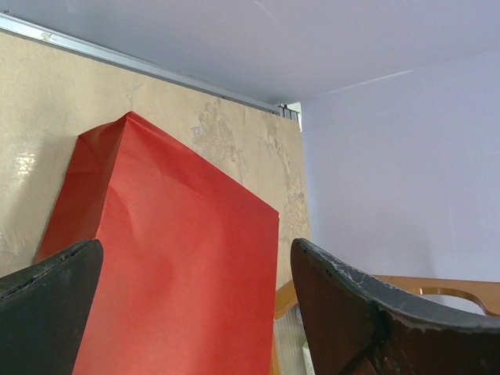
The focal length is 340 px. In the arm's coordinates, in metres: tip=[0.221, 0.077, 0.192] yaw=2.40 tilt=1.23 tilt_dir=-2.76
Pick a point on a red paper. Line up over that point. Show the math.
Red paper: pixel (185, 228)
Going straight down, the gripper lands at: (22, 247)
Offset right in the image ≈ 0.093 m
Offset up in the image ≈ 0.016 m
Image right, in the arm's axes = (cos(yaw), sin(yaw)) = (cos(2.40), sin(2.40)) = (-0.737, 0.675)
Image up, in the arm's axes = (-sin(yaw), cos(yaw)) = (-0.675, -0.737)
Move = offset right × image right + offset up × image up = 0.093 × (-0.737, 0.675) + 0.016 × (-0.675, -0.737) = (-0.079, 0.051) m
New position = tip + move = (0.221, 0.077) + (-0.079, 0.051) = (0.142, 0.128) m
Distance to move = √((-0.079)² + 0.051²) = 0.094 m
Lined up to begin with (within 0.02 m)? 0.094 ≥ 0.02, so no
